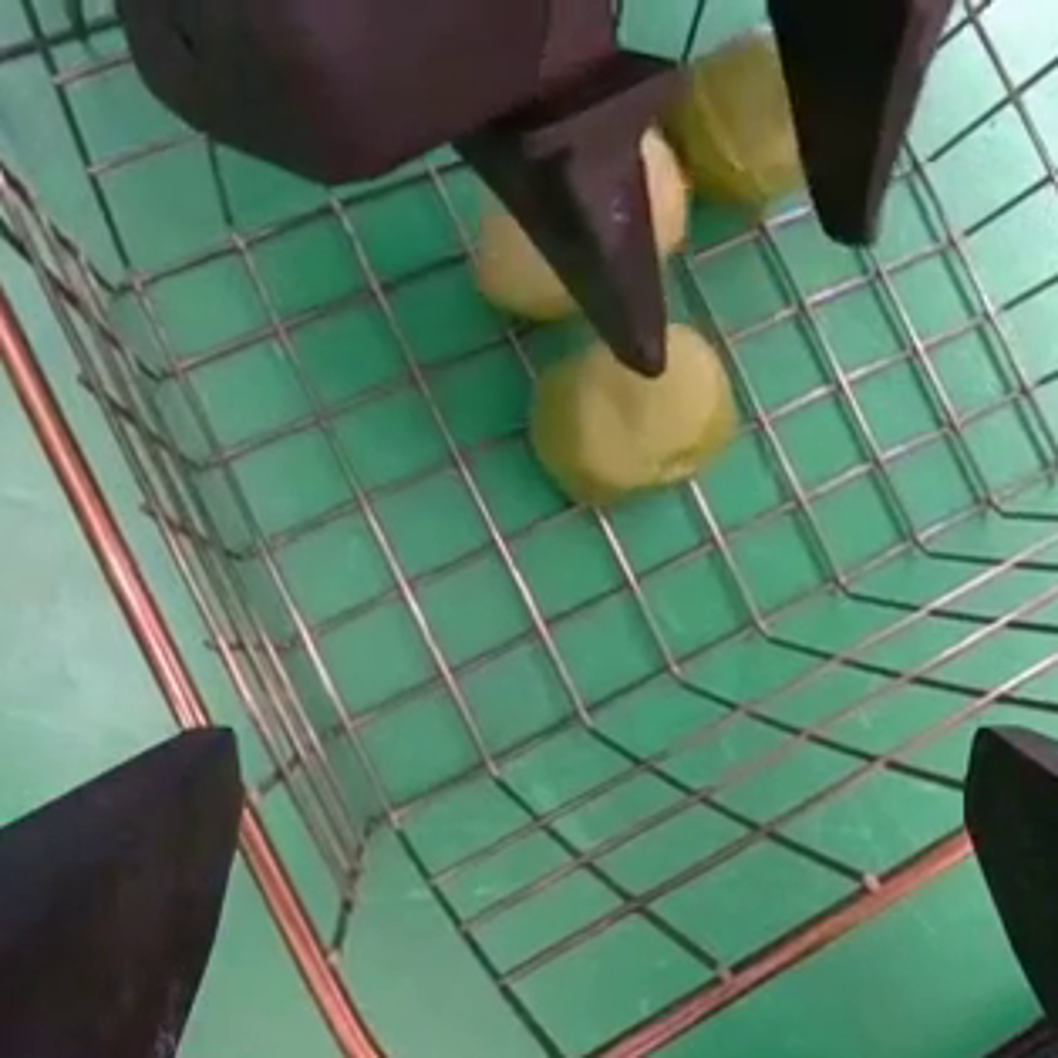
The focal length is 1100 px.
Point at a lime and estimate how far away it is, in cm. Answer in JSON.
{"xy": [635, 432], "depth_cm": 26.5}
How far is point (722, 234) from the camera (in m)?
0.318
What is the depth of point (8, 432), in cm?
27.4
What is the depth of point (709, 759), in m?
0.302
